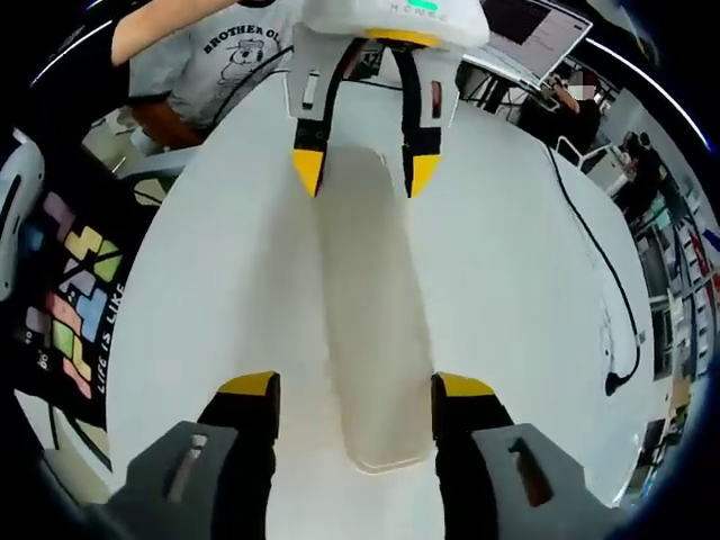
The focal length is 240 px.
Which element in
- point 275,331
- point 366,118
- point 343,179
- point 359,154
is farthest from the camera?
point 366,118

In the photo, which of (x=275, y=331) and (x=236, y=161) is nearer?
(x=275, y=331)

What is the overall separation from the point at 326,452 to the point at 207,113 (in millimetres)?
721

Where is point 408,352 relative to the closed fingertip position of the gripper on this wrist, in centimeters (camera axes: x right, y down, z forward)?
(2.3, 0.1, 2.1)

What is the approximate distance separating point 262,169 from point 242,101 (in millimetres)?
177

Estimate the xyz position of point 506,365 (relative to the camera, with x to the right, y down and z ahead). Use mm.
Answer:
(124, 81, 157)

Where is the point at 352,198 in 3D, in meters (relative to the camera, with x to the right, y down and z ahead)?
(-0.004, -0.058, 0.190)

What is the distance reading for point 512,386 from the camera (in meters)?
0.150

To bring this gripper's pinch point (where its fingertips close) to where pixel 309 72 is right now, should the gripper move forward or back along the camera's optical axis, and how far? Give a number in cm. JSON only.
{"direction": "back", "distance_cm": 3.1}

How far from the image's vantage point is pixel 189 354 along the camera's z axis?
126 mm

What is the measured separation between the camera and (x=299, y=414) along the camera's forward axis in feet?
0.412

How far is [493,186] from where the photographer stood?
245mm

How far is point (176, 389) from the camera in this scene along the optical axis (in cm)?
11.3

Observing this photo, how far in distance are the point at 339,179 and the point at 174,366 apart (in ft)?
0.655

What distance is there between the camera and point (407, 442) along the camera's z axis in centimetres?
12.0

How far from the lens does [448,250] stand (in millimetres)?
192

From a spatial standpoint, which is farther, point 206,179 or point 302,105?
point 206,179

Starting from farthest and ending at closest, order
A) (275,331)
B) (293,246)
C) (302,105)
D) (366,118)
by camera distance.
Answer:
(366,118) > (293,246) > (275,331) > (302,105)

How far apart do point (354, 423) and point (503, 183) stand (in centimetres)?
30.9

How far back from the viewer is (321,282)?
0.535 ft

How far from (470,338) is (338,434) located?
0.391ft

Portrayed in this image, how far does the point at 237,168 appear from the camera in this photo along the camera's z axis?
0.645ft

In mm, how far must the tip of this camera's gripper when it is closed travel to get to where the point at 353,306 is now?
44

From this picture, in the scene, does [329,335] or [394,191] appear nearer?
[329,335]

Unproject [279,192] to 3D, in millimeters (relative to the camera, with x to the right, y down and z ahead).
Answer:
(-67, -65, 190)

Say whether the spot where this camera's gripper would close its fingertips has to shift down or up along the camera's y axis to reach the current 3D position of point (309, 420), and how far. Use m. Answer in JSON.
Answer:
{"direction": "down", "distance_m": 0.040}

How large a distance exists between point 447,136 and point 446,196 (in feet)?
0.410
